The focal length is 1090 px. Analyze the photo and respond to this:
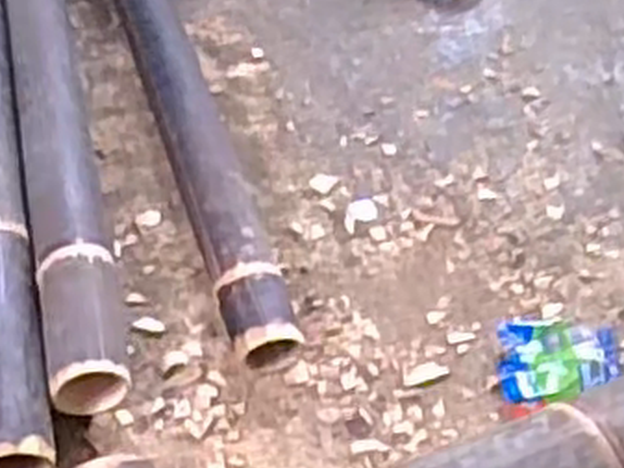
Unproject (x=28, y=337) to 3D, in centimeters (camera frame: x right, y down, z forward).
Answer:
(-20.7, 7.6, 80.4)

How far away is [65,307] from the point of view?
2.674 feet

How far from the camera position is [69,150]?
914 mm

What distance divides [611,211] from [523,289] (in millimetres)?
119

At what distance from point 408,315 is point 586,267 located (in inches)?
6.20

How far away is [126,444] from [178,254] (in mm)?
182

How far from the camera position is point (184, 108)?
3.105 feet

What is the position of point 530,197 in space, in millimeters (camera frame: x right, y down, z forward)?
(194, -33, 961)

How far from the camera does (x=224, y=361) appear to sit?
847 millimetres

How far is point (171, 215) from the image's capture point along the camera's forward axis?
94.1 cm

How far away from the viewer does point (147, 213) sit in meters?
0.94

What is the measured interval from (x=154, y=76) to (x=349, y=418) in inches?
14.35

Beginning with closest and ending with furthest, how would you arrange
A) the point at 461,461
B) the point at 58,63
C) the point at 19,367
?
the point at 461,461 < the point at 19,367 < the point at 58,63

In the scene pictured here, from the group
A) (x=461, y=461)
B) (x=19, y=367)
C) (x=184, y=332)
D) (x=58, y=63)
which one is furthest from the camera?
(x=58, y=63)

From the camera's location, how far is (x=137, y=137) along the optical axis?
985mm

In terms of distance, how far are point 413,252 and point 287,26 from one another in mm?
301

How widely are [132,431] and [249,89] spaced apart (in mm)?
378

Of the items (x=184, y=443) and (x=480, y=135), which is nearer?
(x=184, y=443)

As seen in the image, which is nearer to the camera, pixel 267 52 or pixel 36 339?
pixel 36 339

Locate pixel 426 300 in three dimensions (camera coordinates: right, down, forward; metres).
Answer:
(0.094, 0.055, 0.891)

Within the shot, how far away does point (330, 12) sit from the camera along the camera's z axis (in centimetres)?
110.1

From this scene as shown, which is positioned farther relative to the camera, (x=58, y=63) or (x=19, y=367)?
(x=58, y=63)

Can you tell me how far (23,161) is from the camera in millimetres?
909
